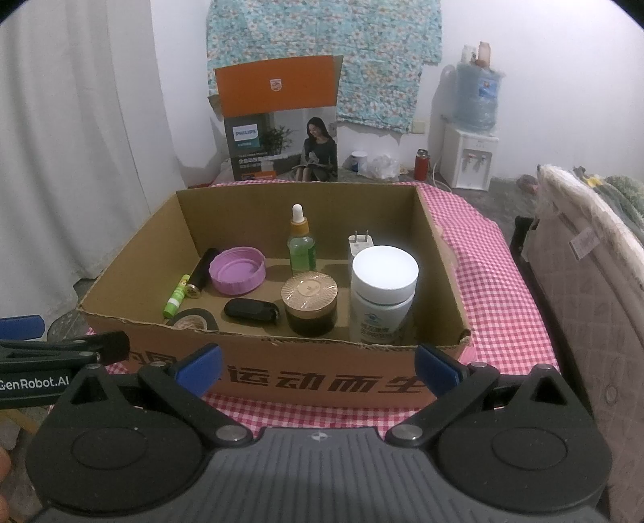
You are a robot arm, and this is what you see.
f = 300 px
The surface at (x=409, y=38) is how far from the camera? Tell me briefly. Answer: Approximately 121.8 centimetres.
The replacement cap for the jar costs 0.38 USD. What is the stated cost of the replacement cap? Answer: 0.38 USD
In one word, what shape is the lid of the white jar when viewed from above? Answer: Round
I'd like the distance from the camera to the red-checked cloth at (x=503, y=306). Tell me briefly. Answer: Close to 31.2 centimetres.
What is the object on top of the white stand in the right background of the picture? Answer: A large water bottle
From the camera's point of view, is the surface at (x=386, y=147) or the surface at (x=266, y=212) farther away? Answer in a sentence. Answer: The surface at (x=386, y=147) is more distant.
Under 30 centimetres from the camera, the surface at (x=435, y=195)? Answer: No
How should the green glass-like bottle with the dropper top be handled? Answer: Grip it gently around its body and keep it upright to avoid leaks.
